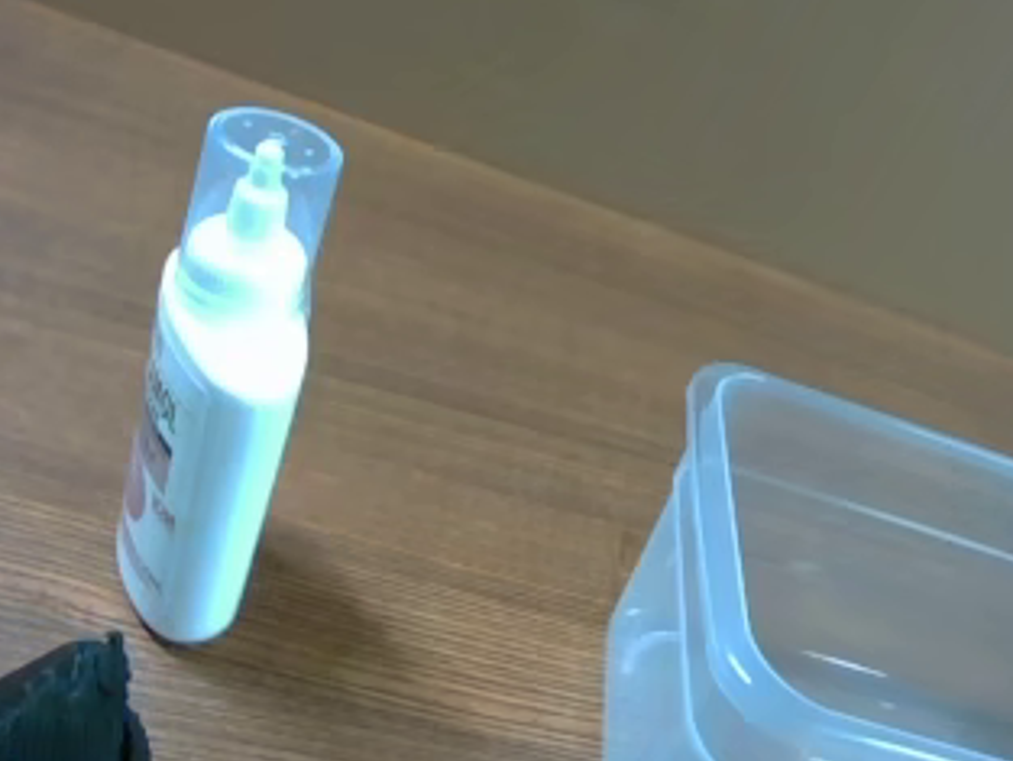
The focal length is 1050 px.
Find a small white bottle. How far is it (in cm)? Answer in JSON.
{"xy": [228, 364], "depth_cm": 23.5}
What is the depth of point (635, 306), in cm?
54.3
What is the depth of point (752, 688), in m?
0.215
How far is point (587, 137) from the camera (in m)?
0.602
